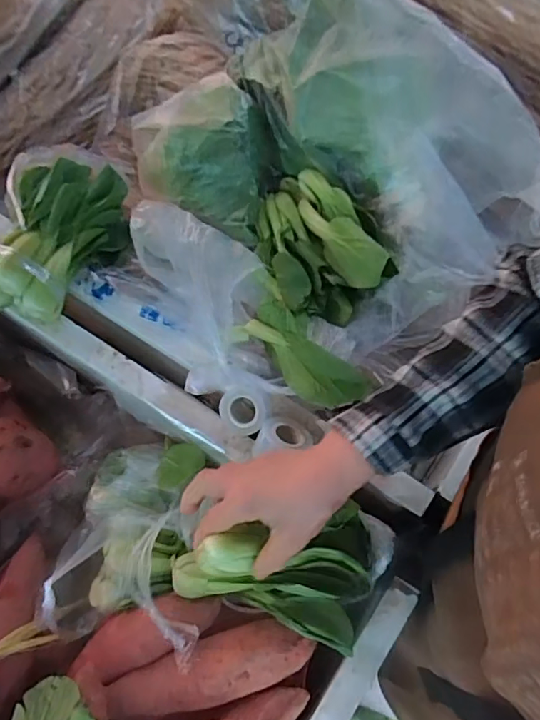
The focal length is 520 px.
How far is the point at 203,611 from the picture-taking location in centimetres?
44.9

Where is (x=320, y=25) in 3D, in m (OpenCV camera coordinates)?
(0.051, -0.322, 0.583)

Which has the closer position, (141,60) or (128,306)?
(128,306)

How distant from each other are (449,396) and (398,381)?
0.134ft

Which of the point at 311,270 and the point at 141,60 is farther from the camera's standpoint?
the point at 141,60

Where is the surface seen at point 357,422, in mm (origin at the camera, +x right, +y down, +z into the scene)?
(64, 47, 379)

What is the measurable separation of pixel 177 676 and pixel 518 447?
33.2 cm

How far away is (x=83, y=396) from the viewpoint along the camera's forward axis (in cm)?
63.7

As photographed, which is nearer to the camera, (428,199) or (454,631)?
(454,631)

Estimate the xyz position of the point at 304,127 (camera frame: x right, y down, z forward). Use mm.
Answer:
(35, -227, 575)

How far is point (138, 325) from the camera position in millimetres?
588

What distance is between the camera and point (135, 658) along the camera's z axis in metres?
0.430

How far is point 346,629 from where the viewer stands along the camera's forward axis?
0.423m

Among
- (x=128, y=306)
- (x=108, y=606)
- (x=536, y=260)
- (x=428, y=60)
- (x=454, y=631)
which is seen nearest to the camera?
(x=536, y=260)

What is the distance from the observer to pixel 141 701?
1.355 ft

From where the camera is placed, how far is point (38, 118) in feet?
2.576

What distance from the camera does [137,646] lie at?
42.2cm

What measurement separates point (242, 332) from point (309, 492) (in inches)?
8.68

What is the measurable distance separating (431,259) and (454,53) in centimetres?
17.4

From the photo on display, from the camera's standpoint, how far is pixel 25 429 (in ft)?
1.832

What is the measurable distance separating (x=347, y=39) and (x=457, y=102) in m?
0.121

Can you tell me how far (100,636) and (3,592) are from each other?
0.108 metres

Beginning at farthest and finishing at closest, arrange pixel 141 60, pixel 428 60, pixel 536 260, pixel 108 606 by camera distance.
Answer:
pixel 141 60 → pixel 428 60 → pixel 108 606 → pixel 536 260
